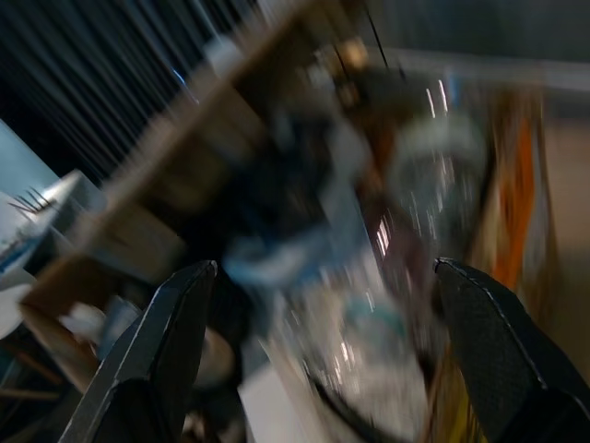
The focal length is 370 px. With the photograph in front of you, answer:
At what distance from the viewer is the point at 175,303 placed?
3.17 inches

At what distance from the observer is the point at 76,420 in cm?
6.3

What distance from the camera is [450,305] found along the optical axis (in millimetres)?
100

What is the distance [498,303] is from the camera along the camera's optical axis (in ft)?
0.263

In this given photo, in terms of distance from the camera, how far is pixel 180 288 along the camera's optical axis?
0.283 feet

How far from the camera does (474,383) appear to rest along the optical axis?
0.276ft

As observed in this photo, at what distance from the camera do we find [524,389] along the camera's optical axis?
67 mm

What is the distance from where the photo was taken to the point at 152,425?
0.069 metres

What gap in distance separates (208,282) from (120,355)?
3.4cm

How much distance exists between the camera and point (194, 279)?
0.092 meters

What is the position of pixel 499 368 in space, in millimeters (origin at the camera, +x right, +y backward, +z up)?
(41, -75, -30)

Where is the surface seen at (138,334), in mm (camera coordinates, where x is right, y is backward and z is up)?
(-31, -74, -23)

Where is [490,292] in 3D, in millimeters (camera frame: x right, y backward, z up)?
(44, -83, -17)

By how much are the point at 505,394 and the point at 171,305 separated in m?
0.070

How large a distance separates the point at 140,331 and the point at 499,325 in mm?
73
